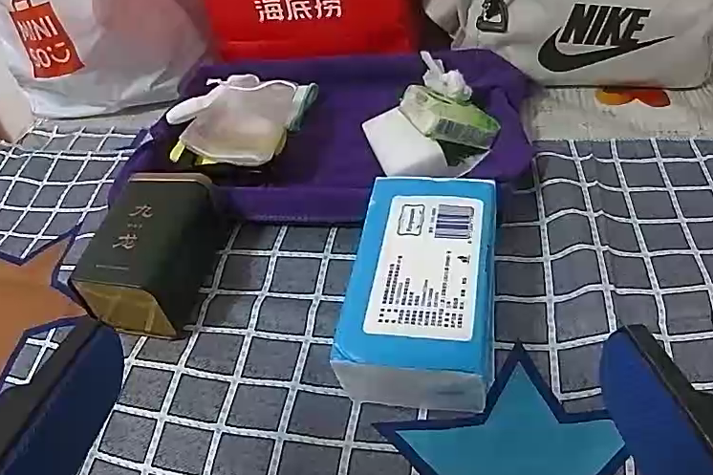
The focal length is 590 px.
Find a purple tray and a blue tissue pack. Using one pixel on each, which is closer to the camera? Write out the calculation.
Purple tray: at (311, 194), depth: about 46.4 cm
Blue tissue pack: at (417, 314), depth: about 33.8 cm
Compare the depths: 33.8 < 46.4
Closer: blue tissue pack
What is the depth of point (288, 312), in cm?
41.9
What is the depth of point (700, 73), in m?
0.562
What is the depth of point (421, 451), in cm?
32.4
